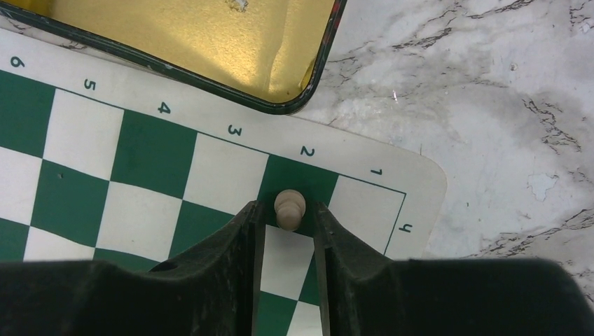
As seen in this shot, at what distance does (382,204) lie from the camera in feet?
0.53

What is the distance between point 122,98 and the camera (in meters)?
0.15

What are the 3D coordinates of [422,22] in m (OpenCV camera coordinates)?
(0.061, -0.073, 0.149)

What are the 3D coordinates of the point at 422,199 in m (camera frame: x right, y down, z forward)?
(0.065, 0.016, 0.161)

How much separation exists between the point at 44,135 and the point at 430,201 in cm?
20.1

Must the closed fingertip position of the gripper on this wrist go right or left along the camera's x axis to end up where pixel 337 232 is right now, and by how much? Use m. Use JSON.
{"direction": "right", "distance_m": 0.018}

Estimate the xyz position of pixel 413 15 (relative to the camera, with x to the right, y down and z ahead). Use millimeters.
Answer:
(57, -77, 149)

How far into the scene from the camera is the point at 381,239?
16.3 cm

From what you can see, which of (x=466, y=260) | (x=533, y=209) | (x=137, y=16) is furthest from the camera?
(x=533, y=209)

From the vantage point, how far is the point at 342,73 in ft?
0.50

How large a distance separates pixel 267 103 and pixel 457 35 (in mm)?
101

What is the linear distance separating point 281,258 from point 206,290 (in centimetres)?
10.6

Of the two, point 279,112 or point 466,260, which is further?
point 279,112

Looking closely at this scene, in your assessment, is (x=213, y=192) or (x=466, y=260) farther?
(x=213, y=192)

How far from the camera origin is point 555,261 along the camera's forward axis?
169mm

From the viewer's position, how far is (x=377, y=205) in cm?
16.1

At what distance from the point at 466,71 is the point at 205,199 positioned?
5.86 inches

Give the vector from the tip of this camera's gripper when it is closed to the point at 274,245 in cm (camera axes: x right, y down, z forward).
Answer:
(-0.8, 2.1, 1.3)

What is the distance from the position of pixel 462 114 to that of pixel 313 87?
0.257ft

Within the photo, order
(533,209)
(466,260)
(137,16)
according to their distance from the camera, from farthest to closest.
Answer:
1. (533,209)
2. (137,16)
3. (466,260)

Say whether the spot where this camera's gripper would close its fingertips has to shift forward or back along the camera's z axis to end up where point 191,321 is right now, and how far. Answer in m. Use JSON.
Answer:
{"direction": "back", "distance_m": 0.092}

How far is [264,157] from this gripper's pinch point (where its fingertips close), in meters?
0.03

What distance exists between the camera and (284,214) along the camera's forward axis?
0.473ft

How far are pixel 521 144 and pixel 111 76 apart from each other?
0.21 m

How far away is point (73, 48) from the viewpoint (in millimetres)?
146

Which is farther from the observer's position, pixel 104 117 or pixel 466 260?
pixel 104 117

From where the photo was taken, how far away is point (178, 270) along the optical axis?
0.07 meters
